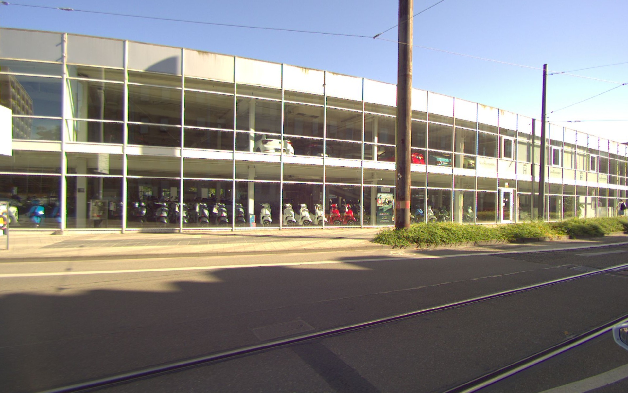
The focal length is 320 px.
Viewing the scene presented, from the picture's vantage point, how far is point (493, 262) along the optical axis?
766cm

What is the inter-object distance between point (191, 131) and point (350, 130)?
12221 millimetres

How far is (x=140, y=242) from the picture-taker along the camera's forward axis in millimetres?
9693

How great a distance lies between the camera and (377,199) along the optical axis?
678 inches

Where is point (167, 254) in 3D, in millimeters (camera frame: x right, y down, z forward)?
(-3854, 1390, 8318)

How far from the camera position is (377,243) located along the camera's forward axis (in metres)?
10.5

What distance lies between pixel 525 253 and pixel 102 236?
42.6 ft

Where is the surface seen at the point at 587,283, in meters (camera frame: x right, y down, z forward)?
(4.93, 1.47, 5.86)

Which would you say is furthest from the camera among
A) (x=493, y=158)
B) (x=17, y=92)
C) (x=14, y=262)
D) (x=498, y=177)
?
(x=498, y=177)

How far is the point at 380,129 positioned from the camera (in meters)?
21.5

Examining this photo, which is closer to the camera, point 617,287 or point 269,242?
point 617,287

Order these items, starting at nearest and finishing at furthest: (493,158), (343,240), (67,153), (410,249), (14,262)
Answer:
1. (14,262)
2. (410,249)
3. (343,240)
4. (67,153)
5. (493,158)

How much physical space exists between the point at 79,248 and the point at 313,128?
53.8 feet

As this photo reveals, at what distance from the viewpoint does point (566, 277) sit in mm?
6334

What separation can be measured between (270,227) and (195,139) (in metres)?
14.5

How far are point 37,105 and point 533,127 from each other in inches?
1205

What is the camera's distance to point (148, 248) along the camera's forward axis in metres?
8.82

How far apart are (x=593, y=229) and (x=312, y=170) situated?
14.2 m

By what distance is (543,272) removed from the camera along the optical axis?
6.58 meters

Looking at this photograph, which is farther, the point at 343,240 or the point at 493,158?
the point at 493,158

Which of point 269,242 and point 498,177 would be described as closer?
point 269,242

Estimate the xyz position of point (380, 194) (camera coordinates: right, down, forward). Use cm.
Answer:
(343, -22, 1728)

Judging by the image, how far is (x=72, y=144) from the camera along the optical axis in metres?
11.9
